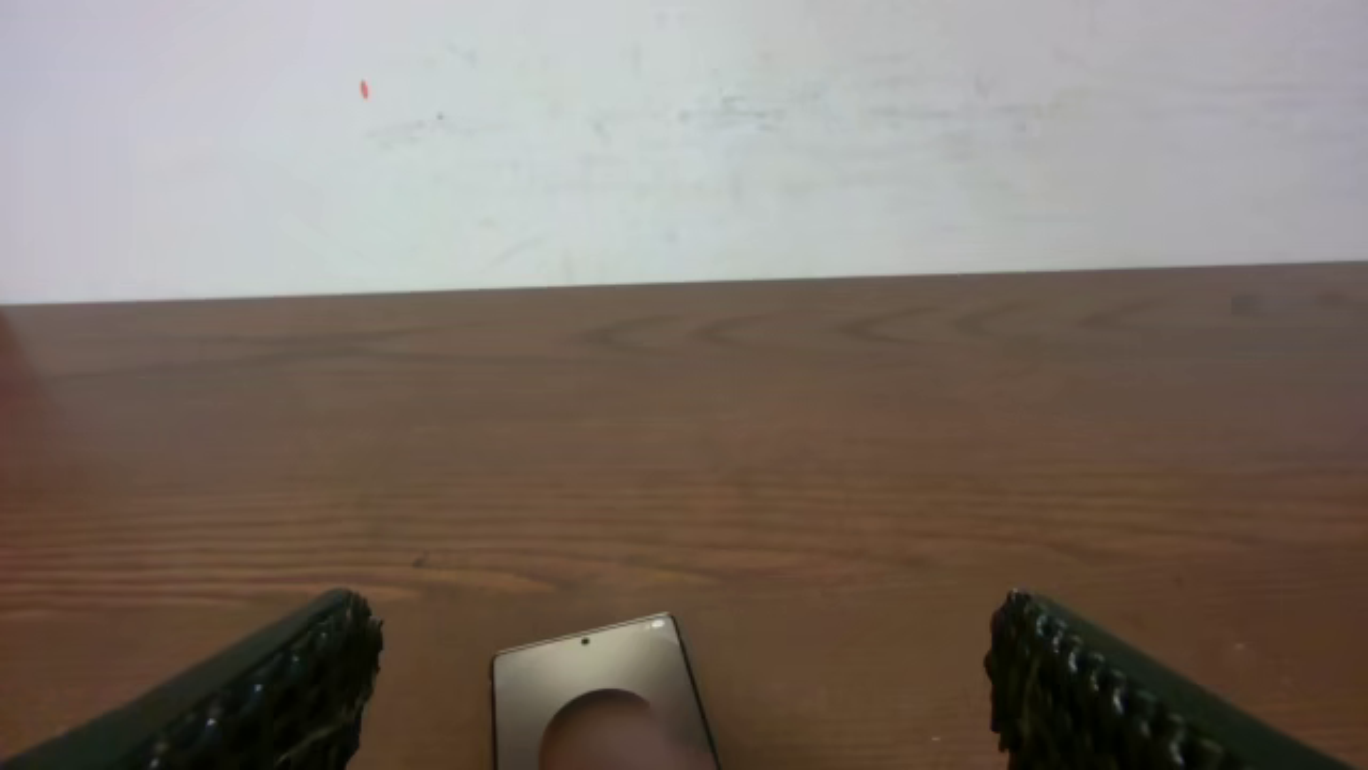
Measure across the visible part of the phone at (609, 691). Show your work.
Physical size ≈ 7.9 cm
Opposite edges: (492, 691), (697, 691)
Size in the image = 697 − 492 = 205 px
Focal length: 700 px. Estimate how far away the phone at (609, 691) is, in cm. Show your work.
Distance = focal length × physical size / size in the image = 700 × 7.9 / 205 = 27.0 cm
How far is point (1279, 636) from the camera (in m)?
0.29
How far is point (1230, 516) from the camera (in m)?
0.35
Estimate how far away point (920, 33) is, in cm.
52.6
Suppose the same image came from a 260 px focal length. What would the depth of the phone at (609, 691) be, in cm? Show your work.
Distance = focal length × physical size / size in the image = 260 × 7.9 / 205 = 10.0 cm
